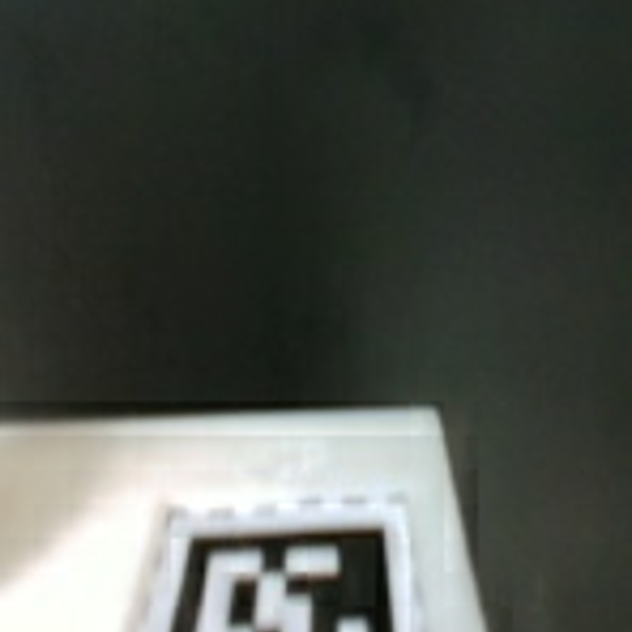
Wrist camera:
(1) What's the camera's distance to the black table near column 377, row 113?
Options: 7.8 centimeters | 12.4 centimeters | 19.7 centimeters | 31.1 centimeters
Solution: 12.4 centimeters
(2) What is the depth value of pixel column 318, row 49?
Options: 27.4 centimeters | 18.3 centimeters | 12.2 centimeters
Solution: 12.2 centimeters
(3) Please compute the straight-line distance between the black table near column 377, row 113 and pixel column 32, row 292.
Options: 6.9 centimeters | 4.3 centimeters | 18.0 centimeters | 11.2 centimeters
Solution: 6.9 centimeters
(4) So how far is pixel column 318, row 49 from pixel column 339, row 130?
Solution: 0.9 centimeters.
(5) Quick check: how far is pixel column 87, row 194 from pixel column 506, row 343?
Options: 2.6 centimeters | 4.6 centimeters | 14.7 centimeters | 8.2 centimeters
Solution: 8.2 centimeters
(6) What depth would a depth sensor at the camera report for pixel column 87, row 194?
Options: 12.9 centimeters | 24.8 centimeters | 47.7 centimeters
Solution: 12.9 centimeters
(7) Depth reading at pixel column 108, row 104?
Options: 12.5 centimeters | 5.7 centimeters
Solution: 12.5 centimeters
